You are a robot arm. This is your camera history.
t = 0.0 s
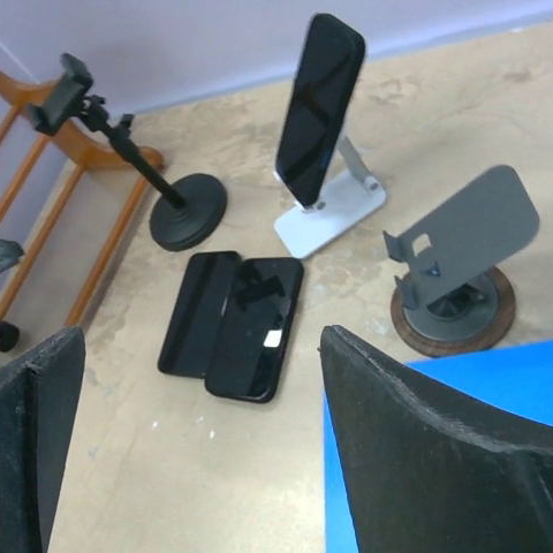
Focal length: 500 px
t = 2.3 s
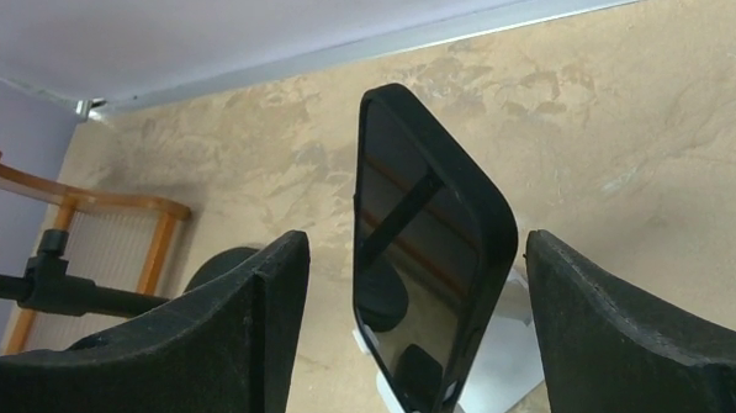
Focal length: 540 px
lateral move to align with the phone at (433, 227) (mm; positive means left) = -5
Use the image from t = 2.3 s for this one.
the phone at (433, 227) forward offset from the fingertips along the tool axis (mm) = 10
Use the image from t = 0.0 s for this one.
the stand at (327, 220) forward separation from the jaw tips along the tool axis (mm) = 289
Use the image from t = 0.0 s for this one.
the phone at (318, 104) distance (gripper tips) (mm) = 328
